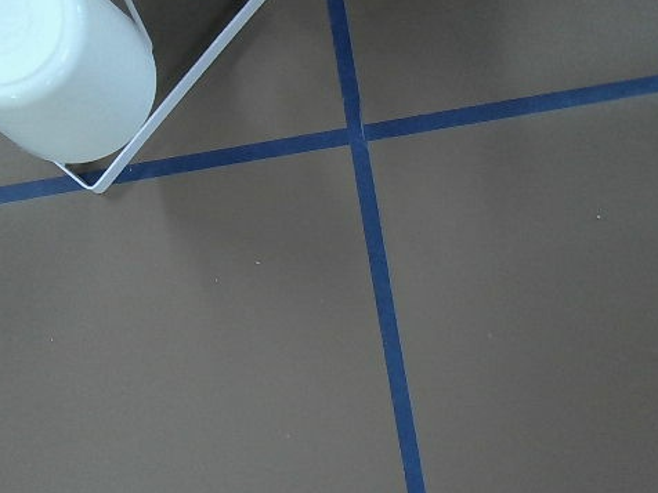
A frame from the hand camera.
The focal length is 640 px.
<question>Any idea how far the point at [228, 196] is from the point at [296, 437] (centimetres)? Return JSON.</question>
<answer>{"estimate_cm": 14.2}</answer>
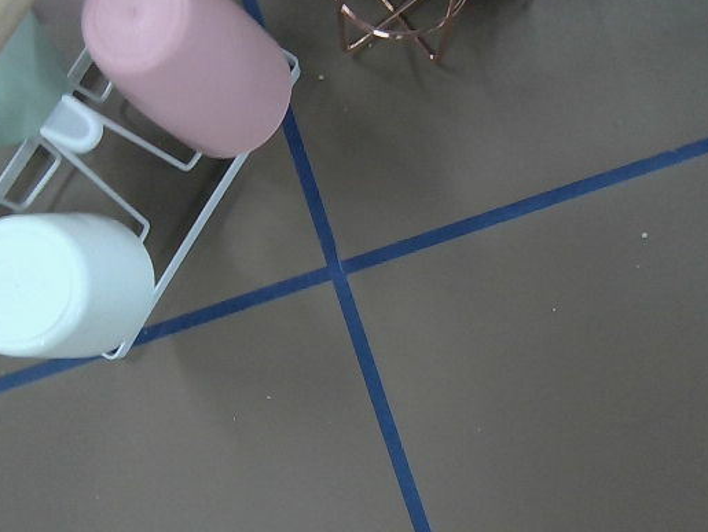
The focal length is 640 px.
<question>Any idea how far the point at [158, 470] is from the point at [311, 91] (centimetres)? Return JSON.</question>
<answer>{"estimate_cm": 26.9}</answer>
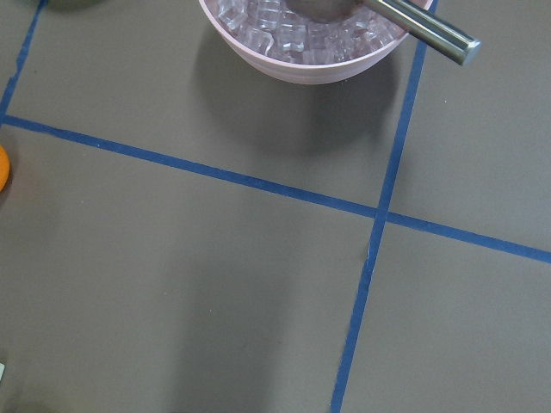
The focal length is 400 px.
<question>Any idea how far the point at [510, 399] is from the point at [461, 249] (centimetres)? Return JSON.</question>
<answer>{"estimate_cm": 13.6}</answer>
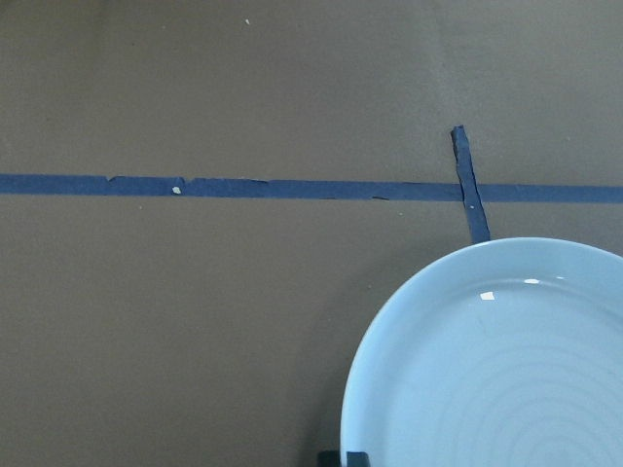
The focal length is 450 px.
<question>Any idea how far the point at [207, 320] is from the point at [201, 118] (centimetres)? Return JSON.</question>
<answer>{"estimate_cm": 9.9}</answer>
